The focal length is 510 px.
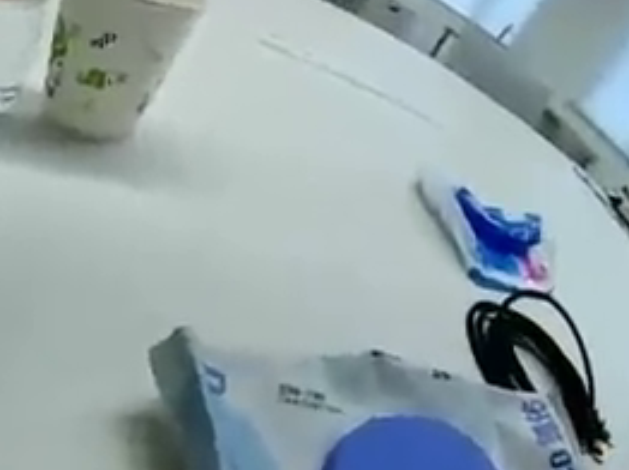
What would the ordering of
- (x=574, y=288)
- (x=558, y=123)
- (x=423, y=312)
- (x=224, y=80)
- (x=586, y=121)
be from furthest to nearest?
1. (x=586, y=121)
2. (x=558, y=123)
3. (x=574, y=288)
4. (x=224, y=80)
5. (x=423, y=312)

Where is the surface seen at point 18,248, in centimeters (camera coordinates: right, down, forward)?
(-10.3, 0.1, 15.7)

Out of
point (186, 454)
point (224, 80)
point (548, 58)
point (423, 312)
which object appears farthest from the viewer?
point (548, 58)

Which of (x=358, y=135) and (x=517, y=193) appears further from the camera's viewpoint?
(x=517, y=193)

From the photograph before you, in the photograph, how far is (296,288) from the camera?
0.734 ft

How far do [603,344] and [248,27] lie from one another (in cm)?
49.4

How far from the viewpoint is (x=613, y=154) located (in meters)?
2.46

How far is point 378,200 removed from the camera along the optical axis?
34.7 centimetres

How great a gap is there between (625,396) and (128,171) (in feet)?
1.42

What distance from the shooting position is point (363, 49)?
2.605 feet

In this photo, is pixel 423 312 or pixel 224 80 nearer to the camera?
pixel 423 312

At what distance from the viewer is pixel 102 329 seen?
15.2cm

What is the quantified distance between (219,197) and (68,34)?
107 millimetres

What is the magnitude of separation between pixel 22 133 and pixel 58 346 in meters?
0.12

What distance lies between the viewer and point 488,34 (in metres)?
3.29

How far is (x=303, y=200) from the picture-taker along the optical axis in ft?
0.95

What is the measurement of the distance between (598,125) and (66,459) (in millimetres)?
3070

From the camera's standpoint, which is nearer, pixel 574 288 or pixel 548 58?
pixel 574 288

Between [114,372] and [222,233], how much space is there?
0.09 metres

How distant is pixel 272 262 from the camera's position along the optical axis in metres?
0.23

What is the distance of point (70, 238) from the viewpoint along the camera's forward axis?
17.4cm

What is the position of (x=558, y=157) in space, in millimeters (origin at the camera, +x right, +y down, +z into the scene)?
(719, -254, 1367)

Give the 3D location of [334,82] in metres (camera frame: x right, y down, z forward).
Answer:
(0.026, -0.163, 0.528)
